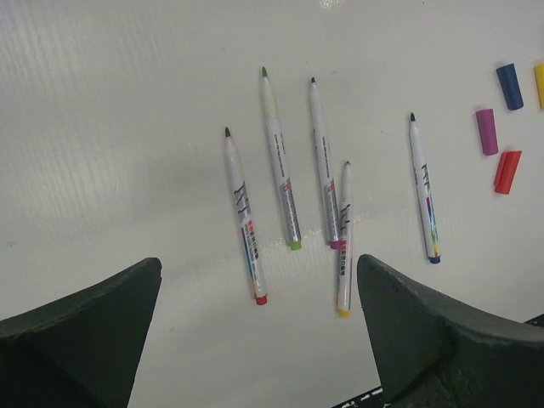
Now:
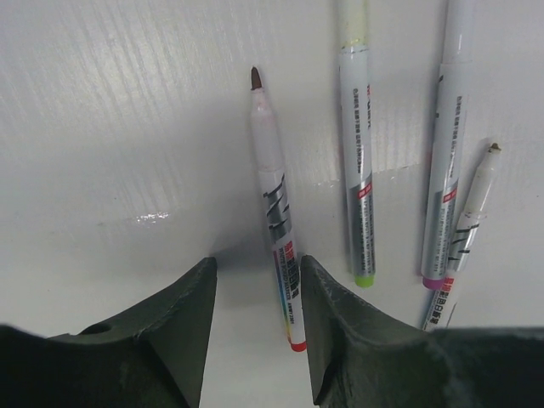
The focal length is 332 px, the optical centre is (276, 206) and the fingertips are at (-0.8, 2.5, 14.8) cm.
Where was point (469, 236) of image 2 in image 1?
[347, 212]
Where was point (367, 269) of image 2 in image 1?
[296, 236]
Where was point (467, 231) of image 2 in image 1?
[345, 209]
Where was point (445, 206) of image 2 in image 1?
[330, 194]
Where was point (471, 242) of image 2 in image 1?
[349, 215]
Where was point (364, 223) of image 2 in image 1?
[289, 206]
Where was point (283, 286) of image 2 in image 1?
[248, 251]
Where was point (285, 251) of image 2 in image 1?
[248, 226]
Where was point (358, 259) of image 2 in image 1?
[290, 229]
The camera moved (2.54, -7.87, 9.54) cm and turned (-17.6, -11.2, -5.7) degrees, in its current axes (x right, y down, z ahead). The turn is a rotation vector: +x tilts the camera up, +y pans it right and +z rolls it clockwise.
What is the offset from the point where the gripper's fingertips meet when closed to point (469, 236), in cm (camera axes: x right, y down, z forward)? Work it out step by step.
In image 1: (347, 212)
Lens distortion: small
Corrected for the turn = (347, 212) rotated by (17.6, 11.2, 5.7) degrees = (428, 115)
Shift in y = 115 − 236 = -121 px
Pixels from centre = 115 − 206 = -91 px
Depth = (focal length × move down − pixels from centre × move ahead) ÷ shift = (332 × (-7.87) − (-91) × 9.54) ÷ (-121) = (-2612.84 − (-868.14)) ÷ (-121) = -1744.7 ÷ (-121) = 14.4 cm
Right of the camera = (x − centre x) × depth ÷ focal length = (469 − 276) × 14.4 ÷ 332 = 8.4 cm
Down from the camera = (y − centre y) × depth ÷ focal length = (236 − 206) × 14.4 ÷ 332 = 1.3 cm
Offset = (right, down, depth) − fingertips = (8.4, 1.3, 14.4) − (-0.8, 2.5, 14.8) = (9.2, -1.2, -0.4) cm
Is that point where the fingertips would close? no
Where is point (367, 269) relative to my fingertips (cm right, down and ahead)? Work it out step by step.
In image 1: (296, 236)
Lens distortion: small
Corrected for the turn = (296, 236) rotated by (17.6, 11.2, 5.7) degrees = (366, 137)
Shift in y = 137 − 269 = -132 px
Pixels from centre = 137 − 206 = -69 px
Depth = (focal length × move down − pixels from centre × move ahead) ÷ shift = (332 × (-7.87) − (-69) × 9.54) ÷ (-132) = (-2612.84 − (-658.26)) ÷ (-132) = -1954.58 ÷ (-132) = 14.8 cm
Right of the camera = (x − centre x) × depth ÷ focal length = (367 − 276) × 14.8 ÷ 332 = 4.1 cm
Down from the camera = (y − centre y) × depth ÷ focal length = (269 − 206) × 14.8 ÷ 332 = 2.8 cm
Offset = (right, down, depth) − fingertips = (4.1, 2.8, 14.8) − (-0.8, 2.5, 14.8) = (4.9, 0.3, 0.0) cm
Is that point where the fingertips would close? maybe
